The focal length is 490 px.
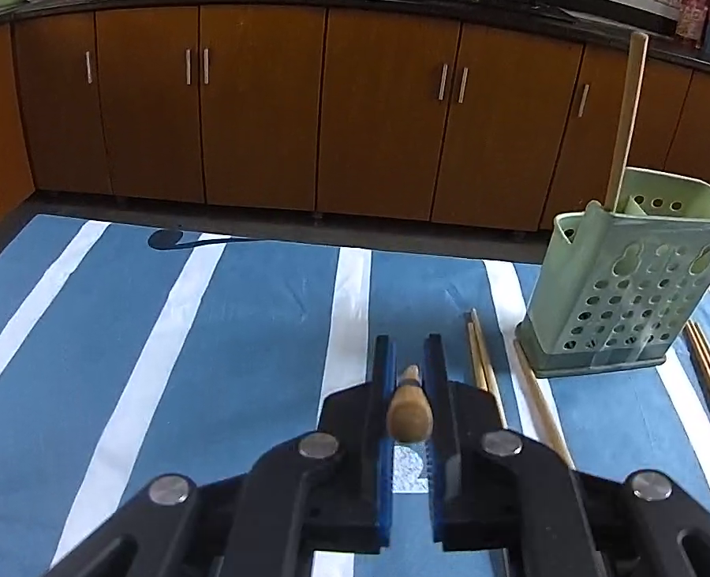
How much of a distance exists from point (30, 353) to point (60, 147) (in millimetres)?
1529

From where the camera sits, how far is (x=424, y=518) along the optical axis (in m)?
0.24

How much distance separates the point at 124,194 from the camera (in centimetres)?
158.1

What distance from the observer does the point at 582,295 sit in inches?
11.03

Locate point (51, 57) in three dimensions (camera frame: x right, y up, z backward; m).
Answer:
(-1.049, 0.724, -1.259)

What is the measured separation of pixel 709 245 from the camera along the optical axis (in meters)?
0.26

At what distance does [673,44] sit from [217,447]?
1872 millimetres

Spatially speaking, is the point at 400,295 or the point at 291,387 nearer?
the point at 291,387

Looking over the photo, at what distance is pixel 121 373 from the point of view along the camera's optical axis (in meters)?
0.30

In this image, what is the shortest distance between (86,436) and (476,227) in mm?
1549

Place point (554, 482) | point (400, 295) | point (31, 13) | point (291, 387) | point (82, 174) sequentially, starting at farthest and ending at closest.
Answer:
1. point (82, 174)
2. point (31, 13)
3. point (400, 295)
4. point (291, 387)
5. point (554, 482)

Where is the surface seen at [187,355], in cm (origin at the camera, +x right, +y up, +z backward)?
(-11.8, -4.9, -32.6)

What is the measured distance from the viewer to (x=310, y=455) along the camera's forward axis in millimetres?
75

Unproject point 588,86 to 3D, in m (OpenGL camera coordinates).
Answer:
(0.693, 0.595, -1.234)

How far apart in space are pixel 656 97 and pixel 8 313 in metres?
1.64

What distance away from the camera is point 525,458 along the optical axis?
7.1 cm

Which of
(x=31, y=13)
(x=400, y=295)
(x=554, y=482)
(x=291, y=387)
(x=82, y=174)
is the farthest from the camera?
(x=82, y=174)

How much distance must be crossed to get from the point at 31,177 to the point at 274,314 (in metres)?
1.74

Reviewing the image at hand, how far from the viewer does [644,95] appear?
4.018ft

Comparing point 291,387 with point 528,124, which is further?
point 528,124

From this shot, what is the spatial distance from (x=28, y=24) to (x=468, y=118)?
1.52 m

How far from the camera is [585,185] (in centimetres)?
144.6

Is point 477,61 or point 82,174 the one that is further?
point 82,174
